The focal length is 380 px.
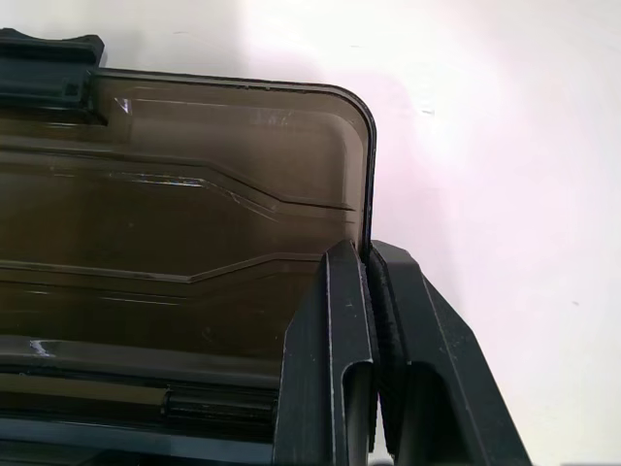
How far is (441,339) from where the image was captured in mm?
62

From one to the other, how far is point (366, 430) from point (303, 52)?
11.9 cm

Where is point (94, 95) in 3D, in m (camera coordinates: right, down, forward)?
(-0.061, -0.039, 0.109)

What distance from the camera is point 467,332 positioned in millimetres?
64

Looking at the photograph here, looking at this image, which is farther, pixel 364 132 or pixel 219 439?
pixel 364 132

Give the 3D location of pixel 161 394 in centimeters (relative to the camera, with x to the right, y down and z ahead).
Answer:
(-3.3, 3.7, 8.8)

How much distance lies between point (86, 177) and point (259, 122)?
0.052m

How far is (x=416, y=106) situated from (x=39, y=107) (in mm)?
116

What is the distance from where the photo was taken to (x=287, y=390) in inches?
2.22

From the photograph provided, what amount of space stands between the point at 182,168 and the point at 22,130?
0.051 m

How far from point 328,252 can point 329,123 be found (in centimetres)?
4.2

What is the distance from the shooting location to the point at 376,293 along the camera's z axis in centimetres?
7.3

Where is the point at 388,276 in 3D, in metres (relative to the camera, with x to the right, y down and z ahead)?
(0.016, 0.008, 0.073)

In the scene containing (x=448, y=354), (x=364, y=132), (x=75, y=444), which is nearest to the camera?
(x=448, y=354)

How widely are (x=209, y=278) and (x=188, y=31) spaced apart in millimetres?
91

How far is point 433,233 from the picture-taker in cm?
12.2

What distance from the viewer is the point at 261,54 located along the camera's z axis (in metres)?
0.132

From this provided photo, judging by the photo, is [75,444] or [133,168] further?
[133,168]

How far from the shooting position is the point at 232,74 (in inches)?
5.14

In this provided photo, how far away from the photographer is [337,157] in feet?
0.348

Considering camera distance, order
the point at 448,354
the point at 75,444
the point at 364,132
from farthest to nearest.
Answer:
the point at 364,132 > the point at 75,444 > the point at 448,354

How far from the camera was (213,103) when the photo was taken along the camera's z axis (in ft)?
0.351

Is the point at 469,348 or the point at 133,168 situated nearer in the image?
the point at 469,348
